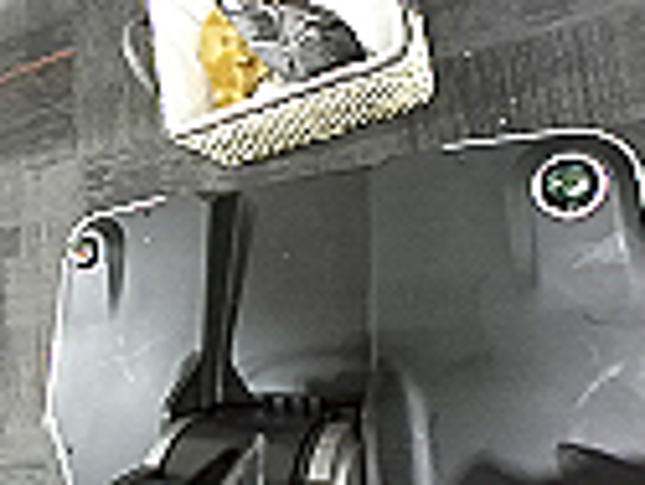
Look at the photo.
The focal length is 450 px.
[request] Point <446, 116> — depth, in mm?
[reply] 686
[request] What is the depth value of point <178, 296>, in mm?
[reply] 510
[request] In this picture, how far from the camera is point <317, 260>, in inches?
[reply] 19.2
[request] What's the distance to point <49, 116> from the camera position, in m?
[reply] 1.035
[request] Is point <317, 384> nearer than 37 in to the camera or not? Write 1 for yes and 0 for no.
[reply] 1
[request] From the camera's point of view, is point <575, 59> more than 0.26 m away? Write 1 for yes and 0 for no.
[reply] 1
